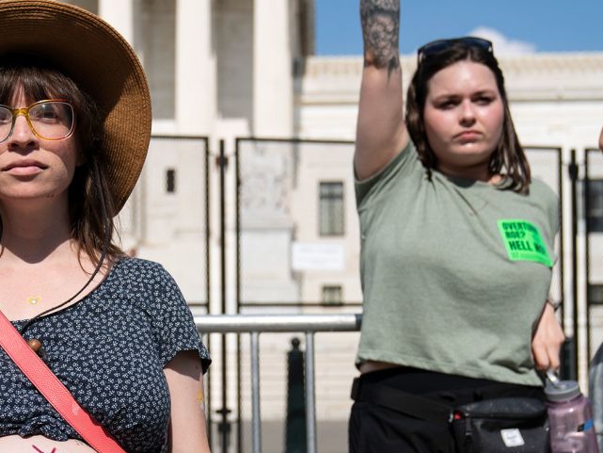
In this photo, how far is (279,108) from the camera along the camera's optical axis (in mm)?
42352

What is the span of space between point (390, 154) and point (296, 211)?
10.9 m

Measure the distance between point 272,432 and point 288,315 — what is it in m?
11.4

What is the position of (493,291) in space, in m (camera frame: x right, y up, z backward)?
(0.48, -0.16, -2.70)

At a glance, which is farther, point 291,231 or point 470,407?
point 291,231

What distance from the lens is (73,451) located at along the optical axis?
1.70 m

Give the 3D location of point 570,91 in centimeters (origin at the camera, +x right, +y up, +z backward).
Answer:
(1106, 548, -4585)

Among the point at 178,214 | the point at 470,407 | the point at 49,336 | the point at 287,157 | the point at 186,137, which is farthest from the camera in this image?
the point at 178,214

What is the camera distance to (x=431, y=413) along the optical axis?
2664 mm

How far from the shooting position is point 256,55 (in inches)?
1718

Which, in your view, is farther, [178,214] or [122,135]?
[178,214]

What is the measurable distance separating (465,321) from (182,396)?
1047mm

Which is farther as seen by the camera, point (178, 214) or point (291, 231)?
point (178, 214)

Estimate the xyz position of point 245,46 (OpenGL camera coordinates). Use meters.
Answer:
(-2.48, 7.73, -47.70)

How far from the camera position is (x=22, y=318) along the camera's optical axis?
71.2 inches

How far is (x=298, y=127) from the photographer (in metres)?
45.8

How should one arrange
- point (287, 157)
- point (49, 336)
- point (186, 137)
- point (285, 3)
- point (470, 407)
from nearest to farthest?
point (49, 336) → point (470, 407) → point (186, 137) → point (287, 157) → point (285, 3)

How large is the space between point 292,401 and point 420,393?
8076mm

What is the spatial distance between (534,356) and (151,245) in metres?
22.1

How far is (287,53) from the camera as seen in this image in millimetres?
42819

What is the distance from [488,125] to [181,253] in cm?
1890

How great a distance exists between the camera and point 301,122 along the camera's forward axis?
4598 cm

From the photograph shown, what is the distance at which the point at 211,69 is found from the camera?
4313cm
